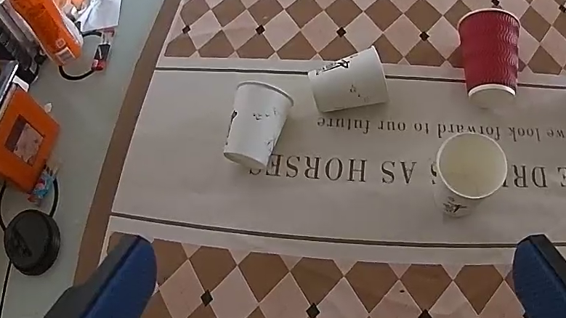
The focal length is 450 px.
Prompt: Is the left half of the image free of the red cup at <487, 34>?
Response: yes

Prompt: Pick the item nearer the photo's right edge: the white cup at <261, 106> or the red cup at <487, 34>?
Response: the red cup

